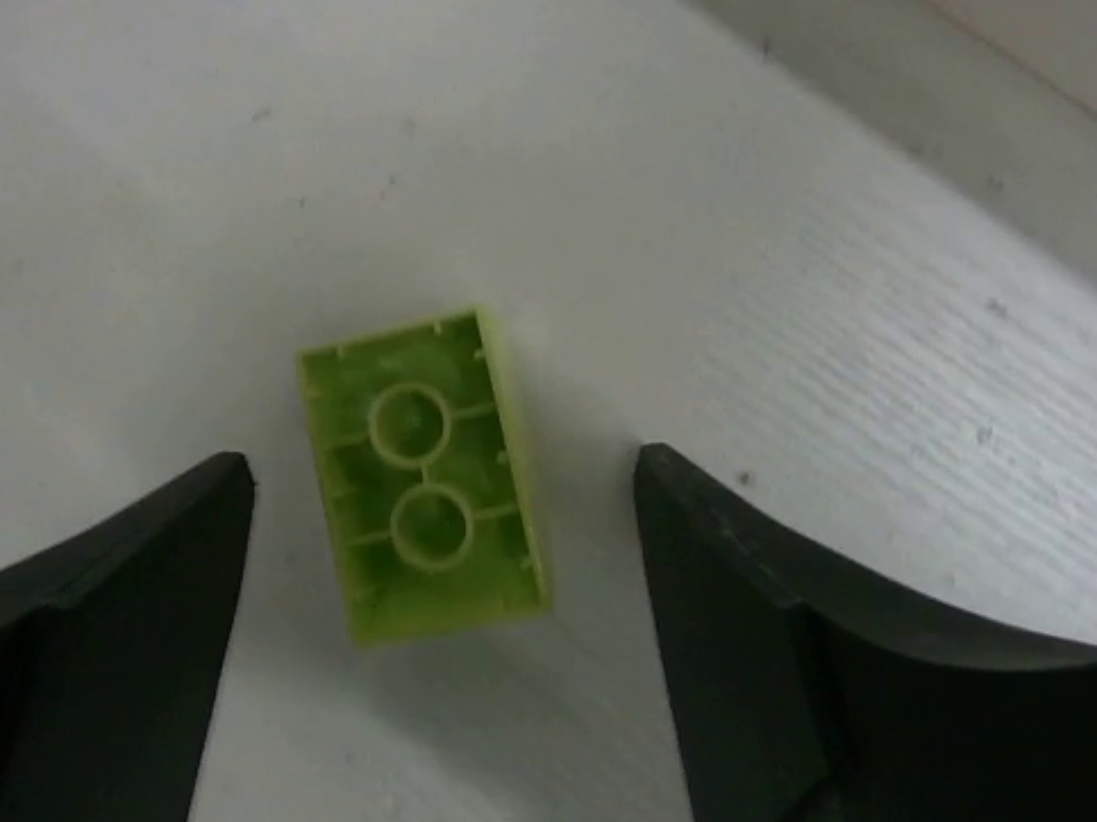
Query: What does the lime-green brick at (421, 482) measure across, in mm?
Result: 32
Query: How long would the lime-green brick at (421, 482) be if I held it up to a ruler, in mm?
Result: 46
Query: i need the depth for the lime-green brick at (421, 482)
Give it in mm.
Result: 141
